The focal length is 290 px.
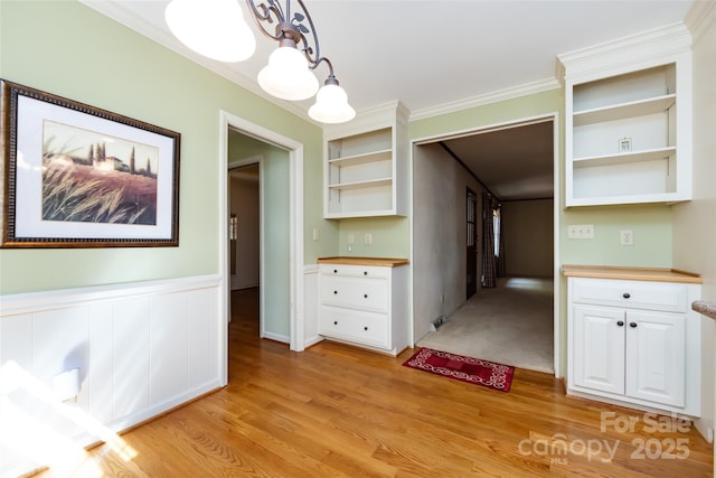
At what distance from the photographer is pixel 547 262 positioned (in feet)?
28.9

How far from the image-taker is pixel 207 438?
5.29ft

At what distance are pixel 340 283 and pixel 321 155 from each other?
142 cm

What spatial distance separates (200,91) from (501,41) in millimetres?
2069

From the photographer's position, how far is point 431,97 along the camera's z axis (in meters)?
2.69

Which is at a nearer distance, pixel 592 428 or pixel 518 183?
pixel 592 428

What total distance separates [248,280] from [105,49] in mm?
5586

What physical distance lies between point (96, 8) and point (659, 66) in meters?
3.39

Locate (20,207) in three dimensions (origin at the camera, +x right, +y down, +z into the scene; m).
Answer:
(-1.52, -0.14, 1.32)

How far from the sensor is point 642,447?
5.05 feet

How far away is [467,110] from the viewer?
274 cm

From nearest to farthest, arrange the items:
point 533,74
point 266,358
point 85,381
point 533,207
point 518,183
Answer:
point 85,381 → point 533,74 → point 266,358 → point 518,183 → point 533,207

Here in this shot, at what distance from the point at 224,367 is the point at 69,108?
1.83 m

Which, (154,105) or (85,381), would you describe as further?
(154,105)

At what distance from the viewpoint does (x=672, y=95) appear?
1.82m

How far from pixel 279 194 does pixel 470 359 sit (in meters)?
2.49

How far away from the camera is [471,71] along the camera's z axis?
2260mm

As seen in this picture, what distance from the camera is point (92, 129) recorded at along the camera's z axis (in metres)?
1.54

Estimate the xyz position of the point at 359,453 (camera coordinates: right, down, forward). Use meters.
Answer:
(0.01, 1.10, 1.50)

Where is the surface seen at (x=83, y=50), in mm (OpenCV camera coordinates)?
(-1426, -976, 1522)

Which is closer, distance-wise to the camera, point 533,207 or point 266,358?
point 266,358

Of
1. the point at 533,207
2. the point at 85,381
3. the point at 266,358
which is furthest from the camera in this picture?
the point at 533,207

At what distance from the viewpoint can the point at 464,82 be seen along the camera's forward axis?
242 centimetres
